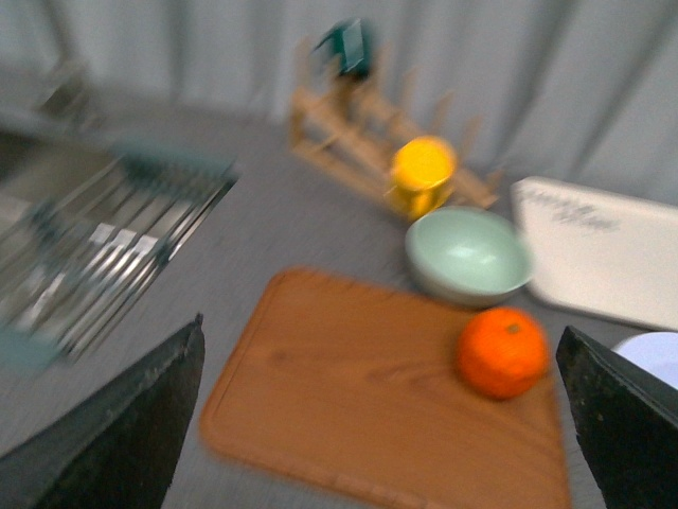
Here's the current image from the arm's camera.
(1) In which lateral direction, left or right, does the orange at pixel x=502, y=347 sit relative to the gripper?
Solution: right
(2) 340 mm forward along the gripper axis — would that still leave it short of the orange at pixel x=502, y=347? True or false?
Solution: false
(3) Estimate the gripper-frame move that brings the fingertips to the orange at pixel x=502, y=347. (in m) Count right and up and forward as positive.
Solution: [0.129, -0.175, 0.194]
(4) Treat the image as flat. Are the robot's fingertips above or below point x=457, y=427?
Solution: above
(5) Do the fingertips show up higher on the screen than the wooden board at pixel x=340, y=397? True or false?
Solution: true
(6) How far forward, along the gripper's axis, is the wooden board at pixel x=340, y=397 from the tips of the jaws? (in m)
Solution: 0.192
